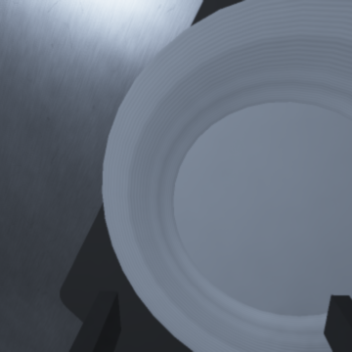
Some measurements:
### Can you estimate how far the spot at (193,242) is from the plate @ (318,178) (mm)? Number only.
96

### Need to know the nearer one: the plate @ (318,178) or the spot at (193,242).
plate @ (318,178)

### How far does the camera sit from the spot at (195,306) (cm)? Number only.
20

